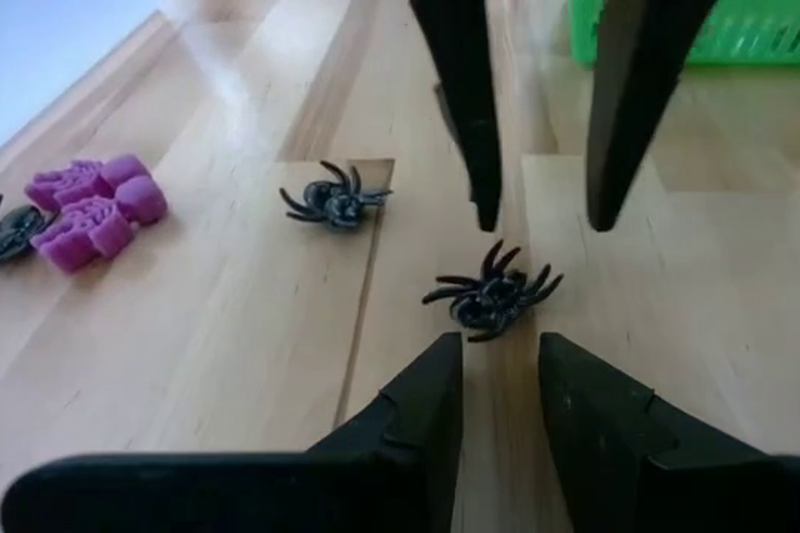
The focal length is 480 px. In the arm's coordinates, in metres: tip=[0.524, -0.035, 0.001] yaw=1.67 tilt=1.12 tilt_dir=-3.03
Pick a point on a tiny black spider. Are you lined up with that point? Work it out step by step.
Tiny black spider: pixel (5, 239)
Where the gripper would land if it went straight down: (503, 361)
Offset right in the image ≈ -0.146 m
Offset up in the image ≈ 0.044 m
Image right, in the arm's axes = (cos(yaw), sin(yaw)) = (cos(1.67), sin(1.67)) = (-0.099, 0.995)
Image up, in the arm's axes = (-sin(yaw), cos(yaw)) = (-0.995, -0.099)
Move = offset right × image right + offset up × image up = -0.146 × (-0.099, 0.995) + 0.044 × (-0.995, -0.099) = (-0.029, -0.150) m
Target = tip + move = (0.524, -0.035) + (-0.029, -0.150) = (0.495, -0.185) m
Distance to move = √((-0.029)² + (-0.150)²) = 0.153 m
Lined up (within 0.02 m)? 0.153 ≥ 0.02, so no
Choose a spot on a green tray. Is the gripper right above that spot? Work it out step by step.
Green tray: pixel (785, 31)
Where the gripper would land if it went straight down: (503, 361)
Offset right in the image ≈ 0.115 m
Offset up in the image ≈ 0.127 m
Image right, in the arm's axes = (cos(yaw), sin(yaw)) = (cos(1.67), sin(1.67)) = (-0.099, 0.995)
Image up, in the arm's axes = (-sin(yaw), cos(yaw)) = (-0.995, -0.099)
Move = offset right × image right + offset up × image up = 0.115 × (-0.099, 0.995) + 0.127 × (-0.995, -0.099) = (-0.138, 0.102) m
Target = tip + move = (0.524, -0.035) + (-0.138, 0.102) = (0.386, 0.067) m
Distance to move = √((-0.138)² + 0.102²) = 0.172 m
Lined up (within 0.02 m)? 0.172 ≥ 0.02, so no
